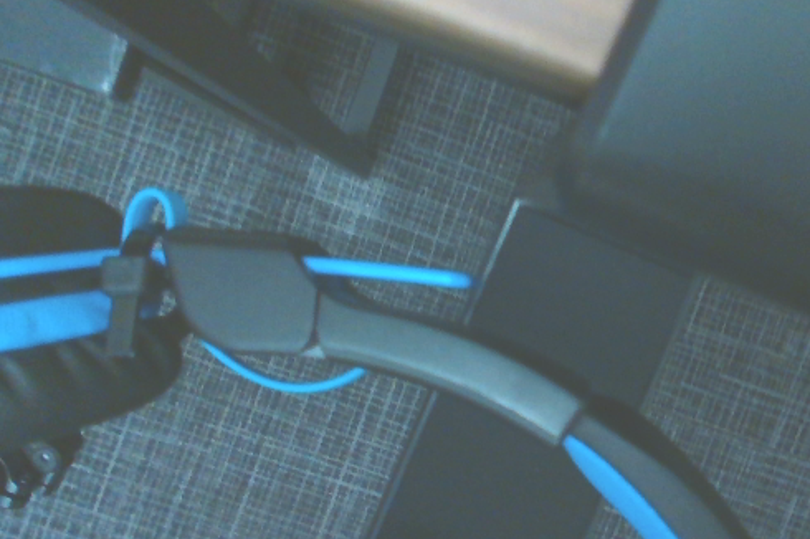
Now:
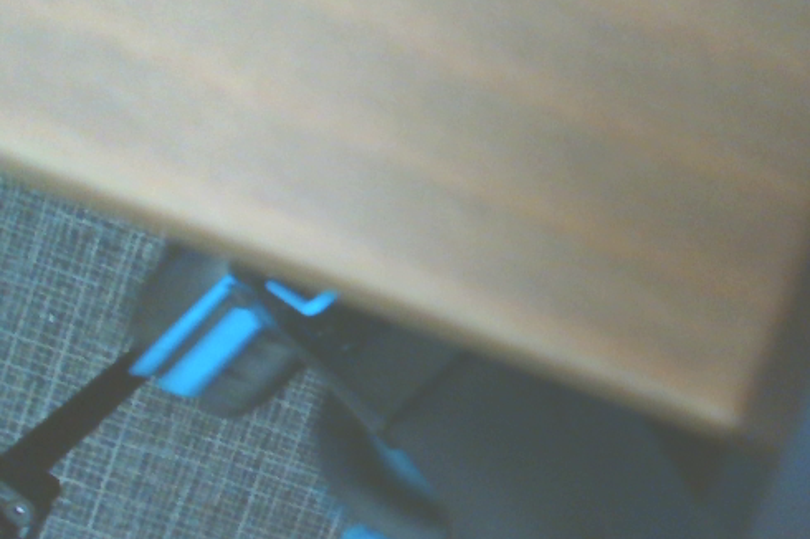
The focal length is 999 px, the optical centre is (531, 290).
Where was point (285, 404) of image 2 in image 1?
[284, 392]
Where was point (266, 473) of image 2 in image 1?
[266, 457]
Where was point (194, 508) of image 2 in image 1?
[196, 491]
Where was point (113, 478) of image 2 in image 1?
[118, 463]
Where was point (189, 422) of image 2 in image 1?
[192, 409]
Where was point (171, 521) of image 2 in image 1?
[173, 504]
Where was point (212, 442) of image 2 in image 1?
[214, 428]
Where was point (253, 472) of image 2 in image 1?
[254, 456]
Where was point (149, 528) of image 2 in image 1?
[153, 510]
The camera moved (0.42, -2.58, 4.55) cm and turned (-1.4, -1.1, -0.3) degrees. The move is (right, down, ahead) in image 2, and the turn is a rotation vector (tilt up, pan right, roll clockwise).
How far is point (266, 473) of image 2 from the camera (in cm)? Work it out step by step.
Same point in image 1: (266, 457)
Lens distortion: small
Without the rotation = (266, 457) rotated by (1.4, 1.1, 0.3) degrees = (287, 430)
Disparity in y = 430 - 473 = -43 px
Pixels from centre = 430 - 290 = 140 px
Depth = (focal length * move down - pixels from centre * move ahead) / disparity = (999 * (-2.58) - 140 * 4.55) / (-43) = (-2577.42 - 637) / (-43) = -3214.42 / (-43) = 74.8 cm
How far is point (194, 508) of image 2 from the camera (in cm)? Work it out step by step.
Same point in image 1: (196, 491)
Lens distortion: small
Without the rotation = (196, 491) rotated by (1.4, 1.1, 0.3) degrees = (218, 463)
Disparity in y = 463 - 508 = -45 px
Pixels from centre = 463 - 290 = 173 px
Depth = (focal length * move down - pixels from centre * move ahead) / disparity = (999 * (-2.58) - 173 * 4.55) / (-45) = (-2577.42 - 787.15) / (-45) = -3364.57 / (-45) = 74.8 cm
